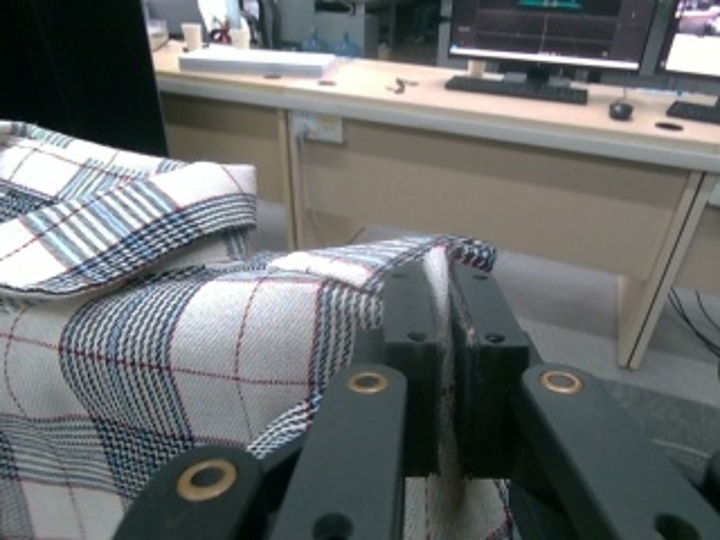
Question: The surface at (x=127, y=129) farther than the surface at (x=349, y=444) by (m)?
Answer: 1.31m

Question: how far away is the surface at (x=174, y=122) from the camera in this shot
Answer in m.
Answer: 1.79m

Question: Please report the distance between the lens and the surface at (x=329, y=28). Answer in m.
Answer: 4.87m

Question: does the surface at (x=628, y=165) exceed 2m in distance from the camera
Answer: No

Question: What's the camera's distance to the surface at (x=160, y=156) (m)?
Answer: 1.39m

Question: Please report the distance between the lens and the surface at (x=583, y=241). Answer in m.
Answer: 1.38m

